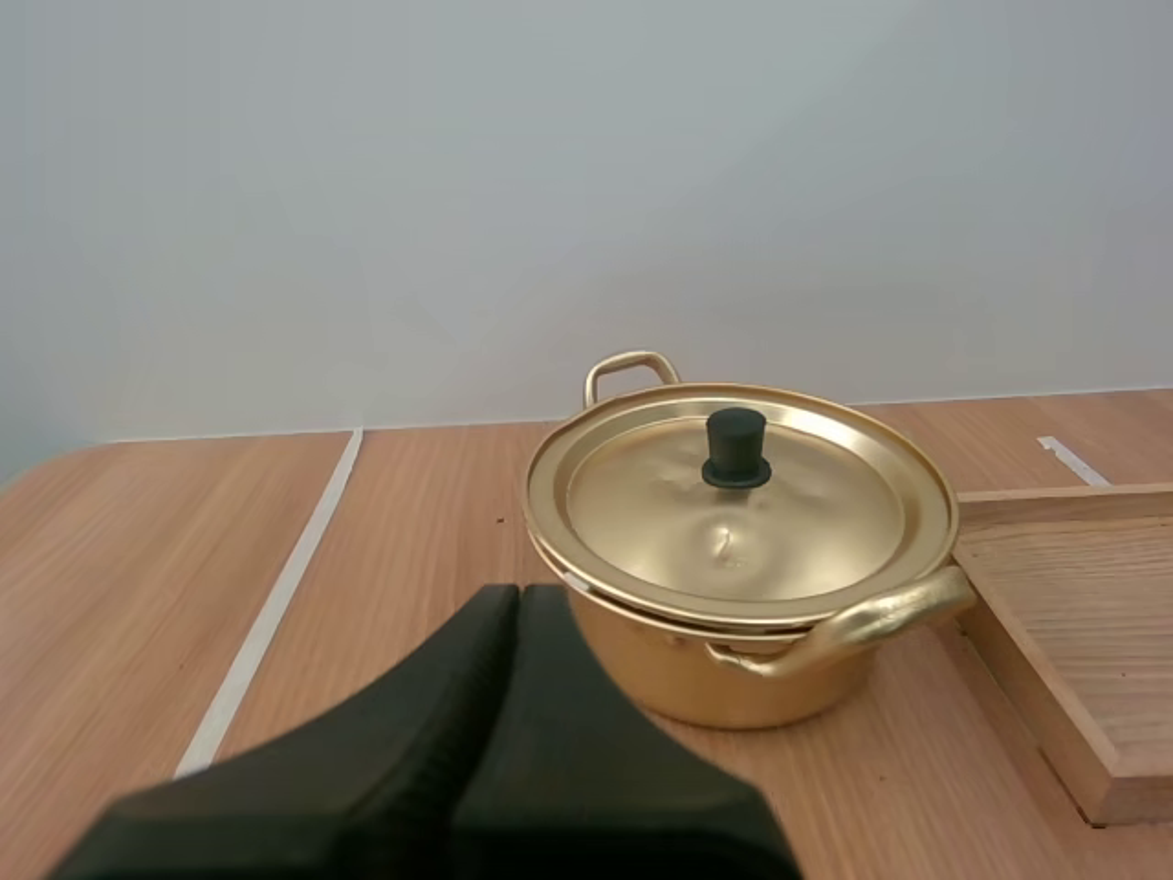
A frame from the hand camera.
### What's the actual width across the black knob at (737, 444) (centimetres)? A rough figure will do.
approx. 2 centimetres

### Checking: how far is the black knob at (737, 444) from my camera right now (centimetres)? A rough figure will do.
approx. 27 centimetres

